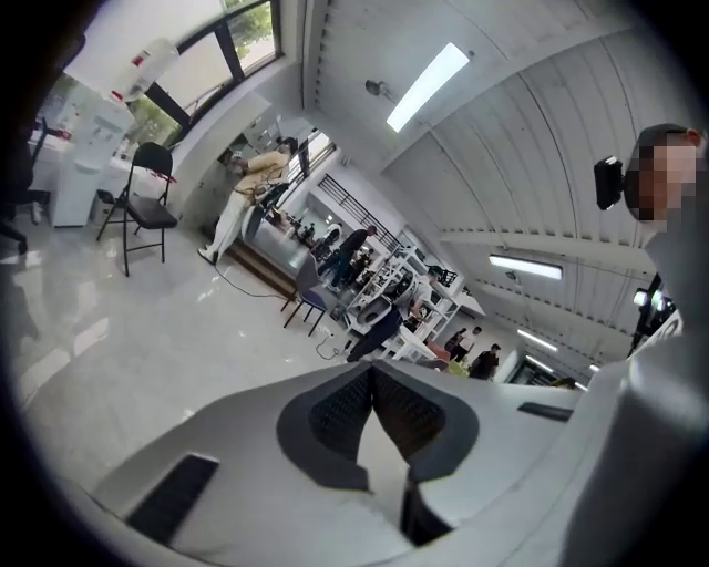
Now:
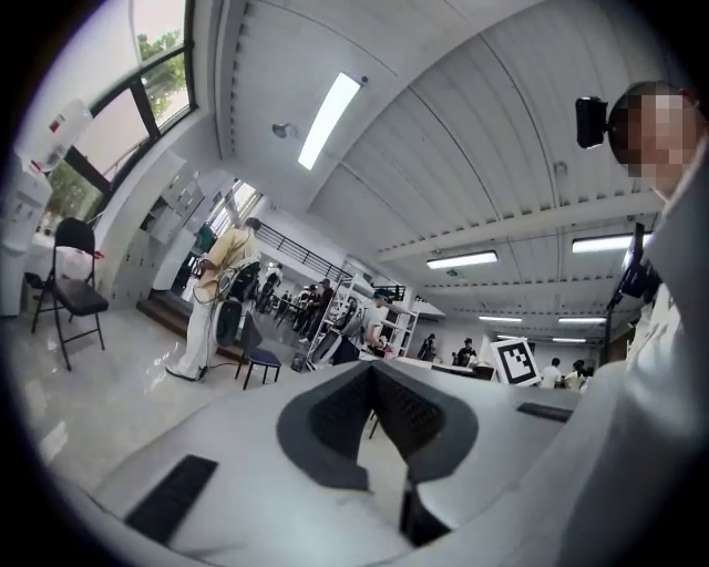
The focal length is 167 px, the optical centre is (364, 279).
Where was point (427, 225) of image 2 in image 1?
[501, 217]
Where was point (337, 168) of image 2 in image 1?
[424, 137]
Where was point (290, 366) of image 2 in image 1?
[330, 313]
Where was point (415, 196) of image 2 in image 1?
[499, 185]
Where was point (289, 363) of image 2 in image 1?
[330, 311]
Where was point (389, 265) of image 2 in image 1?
[448, 247]
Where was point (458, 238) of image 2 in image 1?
[529, 242]
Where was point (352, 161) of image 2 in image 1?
[443, 133]
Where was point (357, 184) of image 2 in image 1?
[441, 156]
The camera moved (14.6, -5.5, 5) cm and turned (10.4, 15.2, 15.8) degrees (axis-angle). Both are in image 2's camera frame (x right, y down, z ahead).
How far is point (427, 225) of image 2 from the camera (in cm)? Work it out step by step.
In image 1: (501, 217)
Lens distortion: too large to triangulate
Depth by eye ≈ 244.2 cm
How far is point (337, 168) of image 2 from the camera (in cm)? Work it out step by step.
In image 1: (424, 137)
Lens distortion: too large to triangulate
Depth by eye ≈ 201.5 cm
